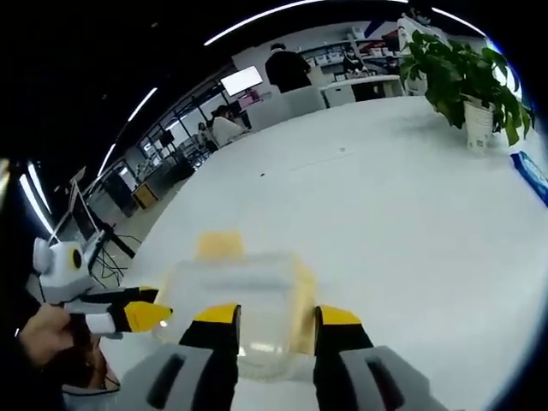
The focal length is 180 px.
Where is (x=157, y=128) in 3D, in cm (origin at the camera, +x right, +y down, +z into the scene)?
(-369.6, -284.7, 425.0)

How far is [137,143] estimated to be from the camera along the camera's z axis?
4.307 meters

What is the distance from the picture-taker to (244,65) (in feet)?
10.777

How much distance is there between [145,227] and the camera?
295.5cm

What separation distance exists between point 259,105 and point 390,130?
0.761m

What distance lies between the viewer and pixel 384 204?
8.85 inches

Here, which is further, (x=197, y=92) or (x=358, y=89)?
(x=197, y=92)

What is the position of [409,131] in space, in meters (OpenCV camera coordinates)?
(0.338, -0.223, 0.322)

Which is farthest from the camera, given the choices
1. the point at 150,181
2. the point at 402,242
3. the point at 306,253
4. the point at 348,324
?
the point at 150,181

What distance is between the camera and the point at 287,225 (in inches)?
11.01

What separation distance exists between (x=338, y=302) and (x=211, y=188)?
49.2 centimetres

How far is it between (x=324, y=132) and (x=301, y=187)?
0.277m

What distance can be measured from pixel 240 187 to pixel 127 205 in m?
6.072

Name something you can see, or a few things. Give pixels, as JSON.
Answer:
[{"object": "container", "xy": [244, 295]}]

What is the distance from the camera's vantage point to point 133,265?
45.1 cm

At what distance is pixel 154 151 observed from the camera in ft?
14.453

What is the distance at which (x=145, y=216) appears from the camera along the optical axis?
3586 millimetres

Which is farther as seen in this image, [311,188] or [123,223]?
[123,223]
